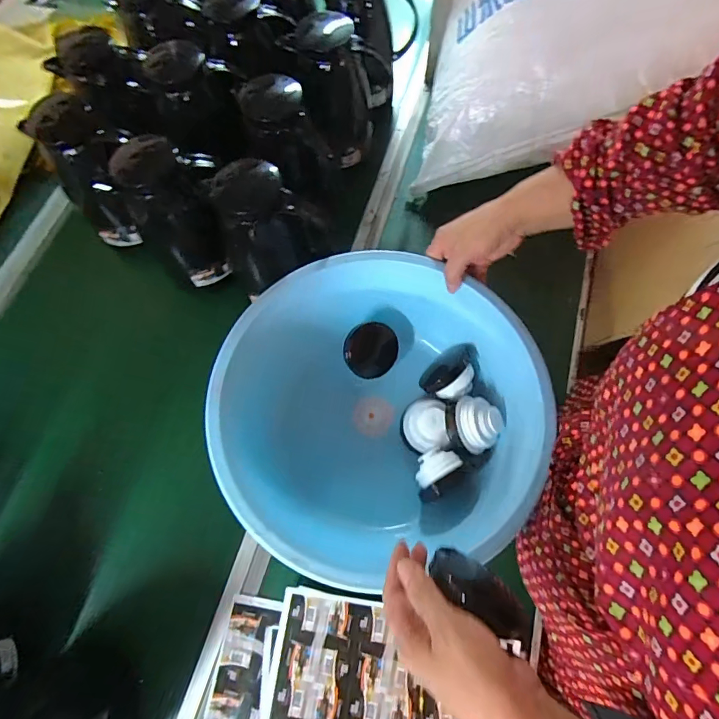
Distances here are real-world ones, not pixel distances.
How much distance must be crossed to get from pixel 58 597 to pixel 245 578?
0.861ft

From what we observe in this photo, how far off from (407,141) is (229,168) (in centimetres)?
34.9

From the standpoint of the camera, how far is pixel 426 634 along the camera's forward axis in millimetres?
297

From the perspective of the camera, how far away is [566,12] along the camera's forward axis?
539 mm

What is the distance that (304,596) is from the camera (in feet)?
1.655

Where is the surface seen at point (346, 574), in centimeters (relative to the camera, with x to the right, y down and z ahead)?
(-1.2, 20.4, 40.1)

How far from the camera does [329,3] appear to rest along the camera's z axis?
650 millimetres

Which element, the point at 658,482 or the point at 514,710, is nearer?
the point at 658,482

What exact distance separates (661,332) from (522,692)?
240 millimetres

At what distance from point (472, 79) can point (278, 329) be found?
0.444 metres

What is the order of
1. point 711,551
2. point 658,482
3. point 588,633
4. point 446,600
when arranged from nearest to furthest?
point 711,551, point 658,482, point 446,600, point 588,633

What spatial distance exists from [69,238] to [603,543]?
80.9 cm

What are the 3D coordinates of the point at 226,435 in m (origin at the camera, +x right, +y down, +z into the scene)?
(-0.142, 0.081, 0.453)

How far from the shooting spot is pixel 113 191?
1.660ft

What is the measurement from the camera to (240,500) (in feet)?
1.381

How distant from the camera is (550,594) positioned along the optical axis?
387 mm

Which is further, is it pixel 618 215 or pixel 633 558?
pixel 618 215

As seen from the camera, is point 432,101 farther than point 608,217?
Yes

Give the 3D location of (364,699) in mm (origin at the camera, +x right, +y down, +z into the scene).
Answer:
(5, 369, 460)

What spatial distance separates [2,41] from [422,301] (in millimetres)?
798

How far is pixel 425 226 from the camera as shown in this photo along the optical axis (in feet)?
2.339

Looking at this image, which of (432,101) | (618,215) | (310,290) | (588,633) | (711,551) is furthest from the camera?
(432,101)

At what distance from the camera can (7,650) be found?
1.563 feet
